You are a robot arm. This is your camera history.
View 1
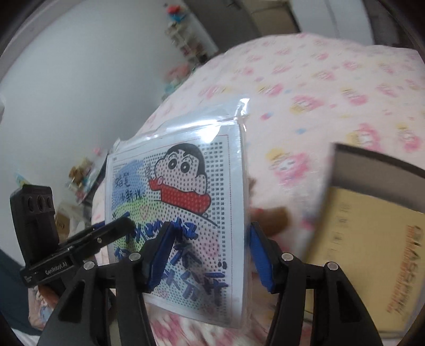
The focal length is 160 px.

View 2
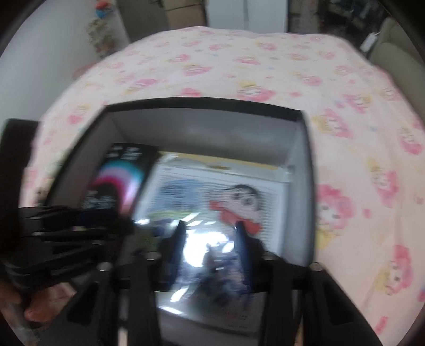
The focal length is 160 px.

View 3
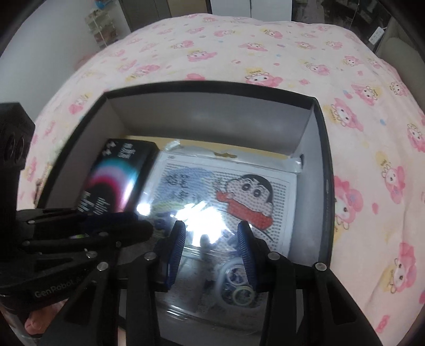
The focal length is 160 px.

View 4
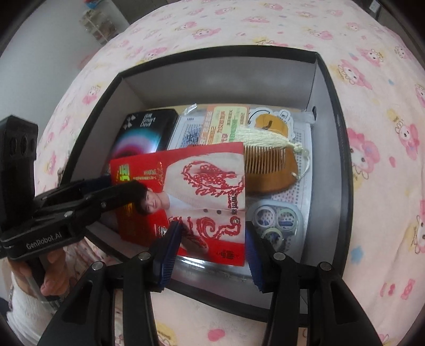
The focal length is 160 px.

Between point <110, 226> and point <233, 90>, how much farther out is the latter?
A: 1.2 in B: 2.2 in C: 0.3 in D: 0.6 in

A

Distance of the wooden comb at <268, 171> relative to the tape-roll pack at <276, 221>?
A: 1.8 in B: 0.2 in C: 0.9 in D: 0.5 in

A

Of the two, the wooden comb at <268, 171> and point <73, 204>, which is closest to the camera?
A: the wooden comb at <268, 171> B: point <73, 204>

B

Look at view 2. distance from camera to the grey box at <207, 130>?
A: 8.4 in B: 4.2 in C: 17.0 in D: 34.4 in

A

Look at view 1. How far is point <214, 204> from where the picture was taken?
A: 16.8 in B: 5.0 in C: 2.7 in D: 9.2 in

B

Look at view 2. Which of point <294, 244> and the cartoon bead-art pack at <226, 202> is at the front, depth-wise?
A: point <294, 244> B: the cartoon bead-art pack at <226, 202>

A

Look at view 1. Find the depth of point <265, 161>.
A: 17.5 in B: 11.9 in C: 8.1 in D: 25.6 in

B

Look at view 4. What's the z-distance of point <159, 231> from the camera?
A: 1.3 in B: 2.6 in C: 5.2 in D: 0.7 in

C

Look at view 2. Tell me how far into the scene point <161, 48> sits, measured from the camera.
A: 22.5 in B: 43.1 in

A

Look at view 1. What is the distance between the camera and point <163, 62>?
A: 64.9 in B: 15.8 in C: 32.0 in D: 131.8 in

A

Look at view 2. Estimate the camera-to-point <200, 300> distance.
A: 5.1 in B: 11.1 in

A

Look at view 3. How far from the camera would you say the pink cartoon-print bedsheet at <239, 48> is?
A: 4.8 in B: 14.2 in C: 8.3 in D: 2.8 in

B

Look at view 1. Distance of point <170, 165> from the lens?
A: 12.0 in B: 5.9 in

B

